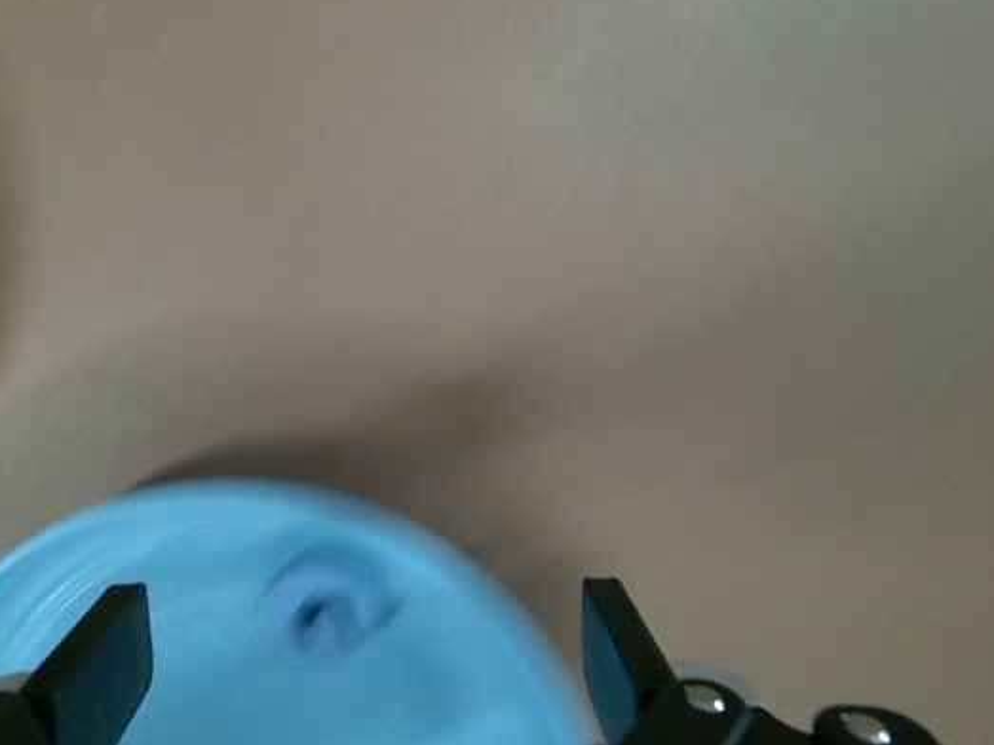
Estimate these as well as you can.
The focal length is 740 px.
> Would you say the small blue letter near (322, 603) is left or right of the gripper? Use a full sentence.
Compared with the jaws, the small blue letter near (322, 603) is off to the left.
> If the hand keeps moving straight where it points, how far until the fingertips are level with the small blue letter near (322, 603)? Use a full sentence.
Looking down the gripper's axis, the fingertips are behind the small blue letter near (322, 603) by 44 mm.
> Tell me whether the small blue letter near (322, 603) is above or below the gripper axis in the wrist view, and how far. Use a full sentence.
Seen from the wrist camera, the small blue letter near (322, 603) sits off the gripper axis vertically, at 25 mm down.
